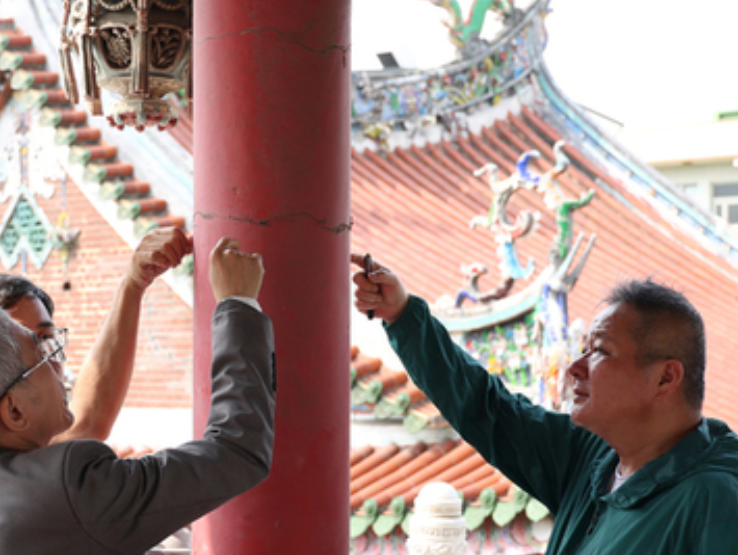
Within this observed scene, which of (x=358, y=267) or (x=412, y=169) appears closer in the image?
(x=358, y=267)

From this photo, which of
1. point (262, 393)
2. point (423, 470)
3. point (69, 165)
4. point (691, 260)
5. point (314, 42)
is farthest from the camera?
point (691, 260)

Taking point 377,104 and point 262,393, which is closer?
point 262,393

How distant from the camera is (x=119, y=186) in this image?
23.4 feet

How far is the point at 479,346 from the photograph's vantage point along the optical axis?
21.6ft

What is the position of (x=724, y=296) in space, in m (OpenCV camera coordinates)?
(2.59, 0.14, 9.24)

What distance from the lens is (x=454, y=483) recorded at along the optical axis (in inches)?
228

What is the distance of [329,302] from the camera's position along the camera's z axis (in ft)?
7.22

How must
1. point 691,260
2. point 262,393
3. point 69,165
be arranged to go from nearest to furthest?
point 262,393 < point 69,165 < point 691,260

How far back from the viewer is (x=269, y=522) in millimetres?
2138

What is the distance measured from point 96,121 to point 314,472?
5.87m

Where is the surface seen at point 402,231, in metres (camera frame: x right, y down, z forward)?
(0.24, -0.33, 8.92)

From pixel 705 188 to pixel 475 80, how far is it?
52.6 feet

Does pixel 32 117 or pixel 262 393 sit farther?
pixel 32 117

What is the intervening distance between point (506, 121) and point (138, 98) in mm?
8037

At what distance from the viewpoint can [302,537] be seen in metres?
2.16

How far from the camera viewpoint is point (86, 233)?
748cm

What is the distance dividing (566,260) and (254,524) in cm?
427

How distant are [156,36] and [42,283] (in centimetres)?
547

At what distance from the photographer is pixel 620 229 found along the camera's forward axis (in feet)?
31.8

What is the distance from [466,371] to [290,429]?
348 mm

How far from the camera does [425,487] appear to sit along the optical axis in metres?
4.61

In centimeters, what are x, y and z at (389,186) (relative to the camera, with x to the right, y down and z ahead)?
(15, -69, 934)
